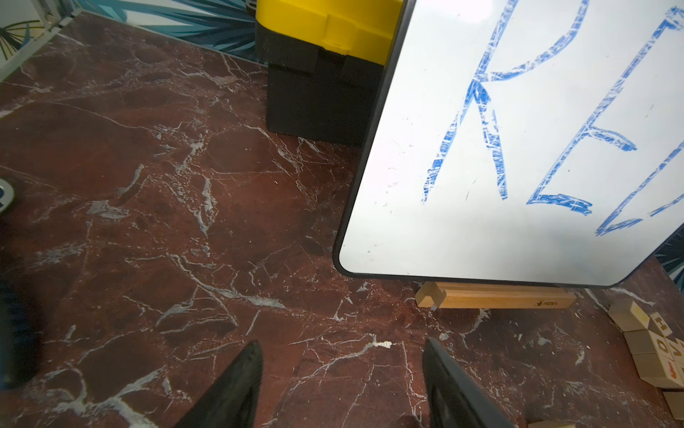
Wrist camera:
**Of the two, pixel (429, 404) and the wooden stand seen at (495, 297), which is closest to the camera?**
pixel (429, 404)

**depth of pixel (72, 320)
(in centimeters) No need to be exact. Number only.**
18

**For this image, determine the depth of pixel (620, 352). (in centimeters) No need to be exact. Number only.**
35

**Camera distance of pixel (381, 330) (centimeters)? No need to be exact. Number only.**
25

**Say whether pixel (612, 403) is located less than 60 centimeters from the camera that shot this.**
yes

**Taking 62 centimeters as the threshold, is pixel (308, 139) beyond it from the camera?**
no

